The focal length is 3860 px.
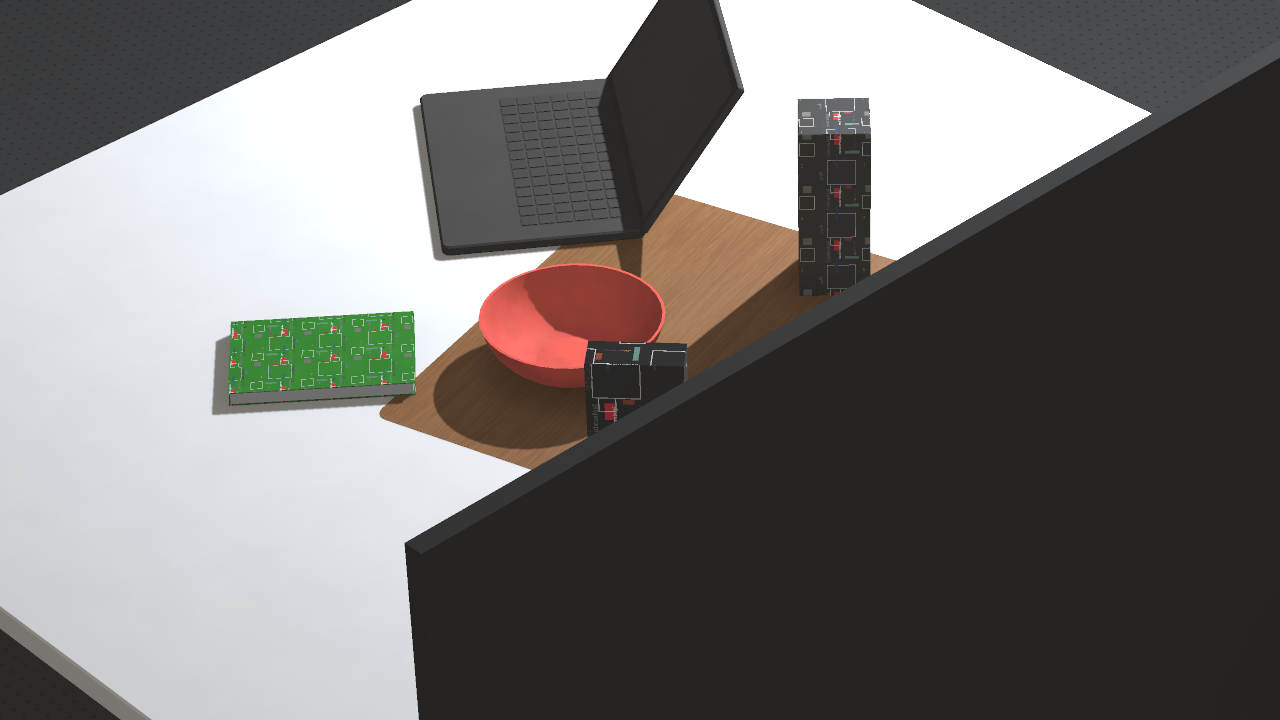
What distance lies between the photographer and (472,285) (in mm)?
4032

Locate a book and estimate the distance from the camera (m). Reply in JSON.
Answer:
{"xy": [322, 358], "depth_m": 3.903}

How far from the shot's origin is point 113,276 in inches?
160.09

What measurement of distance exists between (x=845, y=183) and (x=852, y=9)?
2.001 ft

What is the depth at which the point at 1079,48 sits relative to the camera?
5.81 meters

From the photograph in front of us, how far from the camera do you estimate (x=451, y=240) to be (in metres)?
4.08

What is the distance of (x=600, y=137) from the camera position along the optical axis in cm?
424.0

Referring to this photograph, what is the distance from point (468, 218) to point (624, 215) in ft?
0.55

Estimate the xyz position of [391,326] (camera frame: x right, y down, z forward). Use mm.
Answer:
(-254, -34, 3946)

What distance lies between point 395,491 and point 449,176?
1.810 ft

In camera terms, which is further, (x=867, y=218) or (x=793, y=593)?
(x=867, y=218)

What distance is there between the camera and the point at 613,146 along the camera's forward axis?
4.23 metres

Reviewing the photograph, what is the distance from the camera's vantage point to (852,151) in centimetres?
389.4

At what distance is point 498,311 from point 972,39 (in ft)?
2.58

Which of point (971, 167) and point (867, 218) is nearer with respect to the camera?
point (867, 218)

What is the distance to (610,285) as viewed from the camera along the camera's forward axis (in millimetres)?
3952

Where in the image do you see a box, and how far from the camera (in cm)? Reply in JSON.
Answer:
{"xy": [833, 194], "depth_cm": 392.4}

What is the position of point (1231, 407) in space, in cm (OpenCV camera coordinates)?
(57.1, 4.6, 372.7)

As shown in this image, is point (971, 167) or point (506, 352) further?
point (971, 167)
